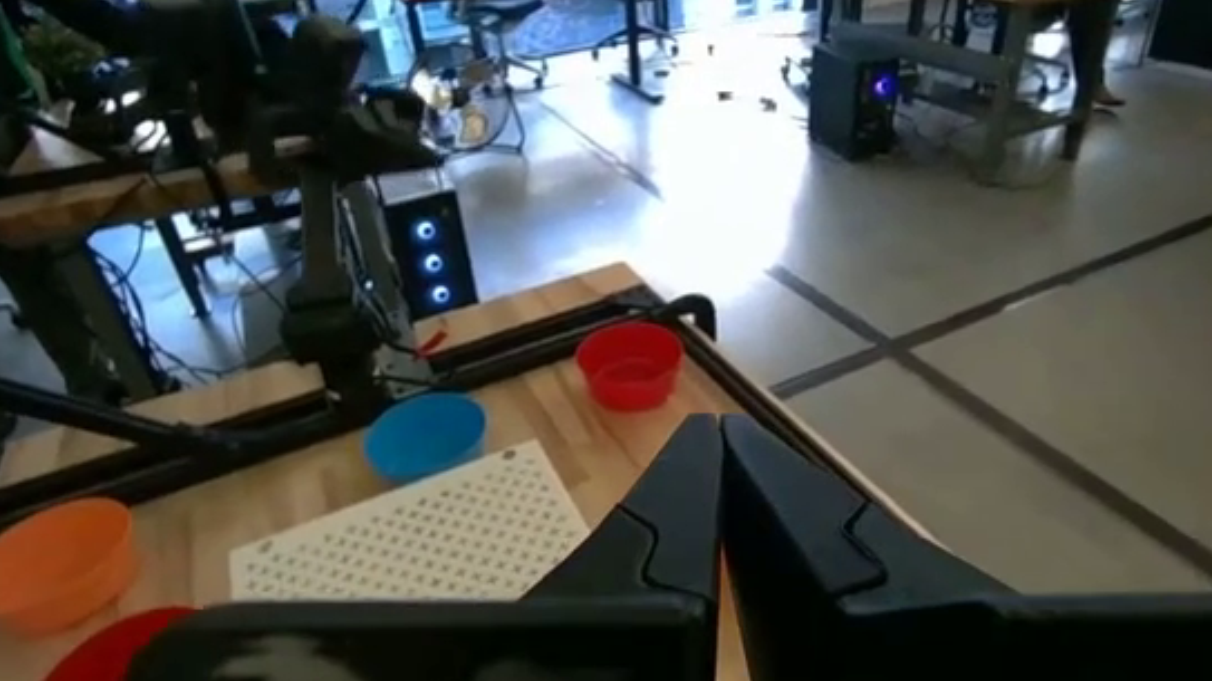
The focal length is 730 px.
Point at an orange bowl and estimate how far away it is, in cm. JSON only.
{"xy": [54, 568], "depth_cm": 62.4}
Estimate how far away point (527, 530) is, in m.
0.483
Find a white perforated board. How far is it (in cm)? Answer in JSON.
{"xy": [467, 534], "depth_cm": 48.2}
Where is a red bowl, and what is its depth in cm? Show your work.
Location: (630, 353)
Edge pixels: (579, 366), (679, 366)
Apparent span = 679 − 579 = 100 px
True span ≈ 11.4 cm
Depth = focal length × true span ÷ apparent span = 730 × 11.4 ÷ 100 = 83.2 cm
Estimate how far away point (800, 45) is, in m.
5.293
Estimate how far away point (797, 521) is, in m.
0.073
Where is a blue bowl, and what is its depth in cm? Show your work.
Location: (427, 434)
Edge pixels: (368, 454), (482, 416)
Apparent span = √((482 − 368)² + (454 − 416)²) = 120 px
True span ≈ 11.6 cm
Depth = focal length × true span ÷ apparent span = 730 × 11.6 ÷ 120 = 70.6 cm
